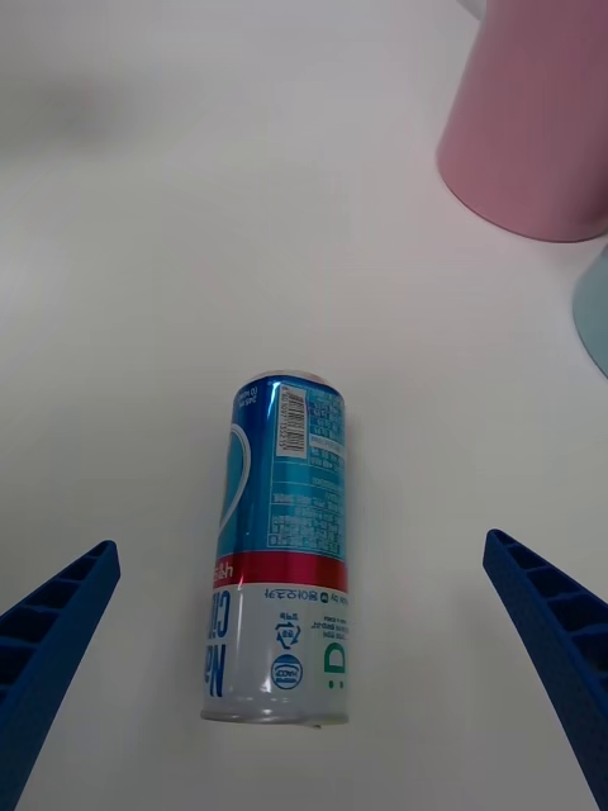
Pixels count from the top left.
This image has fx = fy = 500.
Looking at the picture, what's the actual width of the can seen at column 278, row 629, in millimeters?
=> 49 mm
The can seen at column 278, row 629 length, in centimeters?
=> 12.9 cm
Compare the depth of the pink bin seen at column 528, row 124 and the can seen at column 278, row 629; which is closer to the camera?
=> the can
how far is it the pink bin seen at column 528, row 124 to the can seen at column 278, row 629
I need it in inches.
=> 12.6 in
